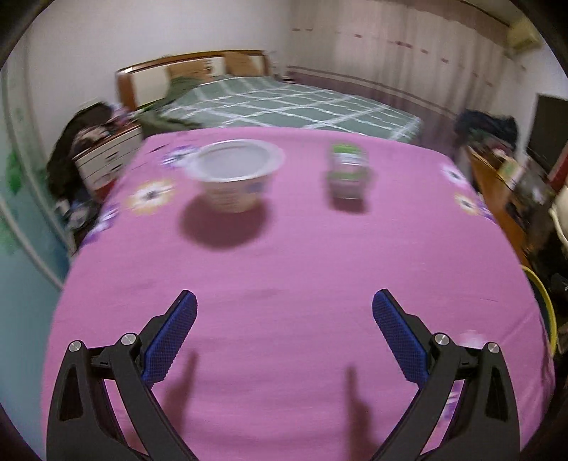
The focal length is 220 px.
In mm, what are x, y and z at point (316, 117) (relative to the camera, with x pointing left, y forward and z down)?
(-192, 1088, -646)

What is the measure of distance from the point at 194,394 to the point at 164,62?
2401mm

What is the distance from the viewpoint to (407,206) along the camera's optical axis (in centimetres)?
24.8

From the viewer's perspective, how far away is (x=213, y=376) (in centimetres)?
11.3

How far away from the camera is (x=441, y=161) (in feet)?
1.152

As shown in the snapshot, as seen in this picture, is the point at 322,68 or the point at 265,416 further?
the point at 322,68

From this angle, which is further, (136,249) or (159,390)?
(136,249)

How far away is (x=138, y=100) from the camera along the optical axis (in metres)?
1.380

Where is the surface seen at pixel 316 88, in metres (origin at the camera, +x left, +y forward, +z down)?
(-0.385, 2.014, -1.609)

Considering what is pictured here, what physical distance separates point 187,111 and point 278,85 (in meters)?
1.330

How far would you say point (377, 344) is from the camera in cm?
13.3

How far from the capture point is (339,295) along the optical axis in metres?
0.161

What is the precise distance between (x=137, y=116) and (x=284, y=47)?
2411 millimetres

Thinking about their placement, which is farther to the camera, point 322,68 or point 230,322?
point 322,68

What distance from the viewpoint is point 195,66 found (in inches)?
61.03

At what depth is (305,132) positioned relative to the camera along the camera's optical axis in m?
0.345

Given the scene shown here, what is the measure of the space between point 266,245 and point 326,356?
0.348 feet

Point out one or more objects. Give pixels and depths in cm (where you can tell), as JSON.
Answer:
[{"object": "white paper cup", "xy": [236, 177]}, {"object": "green checked cover", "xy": [284, 103], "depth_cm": 135.1}, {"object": "pink flowered tablecloth", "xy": [284, 255], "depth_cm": 18.7}, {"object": "small green carton", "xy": [348, 176], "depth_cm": 23.2}]
